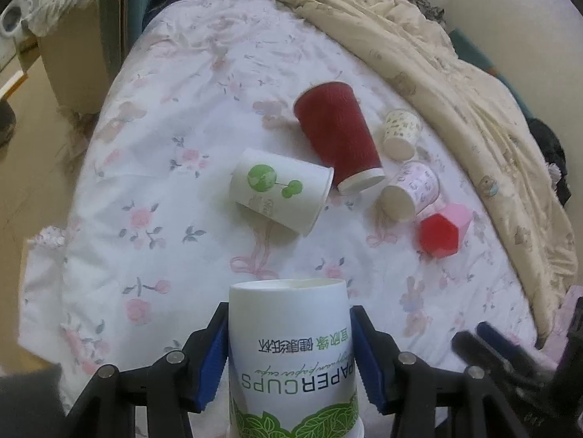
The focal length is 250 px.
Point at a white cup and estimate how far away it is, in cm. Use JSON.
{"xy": [281, 189], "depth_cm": 20.1}
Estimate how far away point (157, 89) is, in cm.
22.9
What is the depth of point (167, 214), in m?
0.208
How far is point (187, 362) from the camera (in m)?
0.074
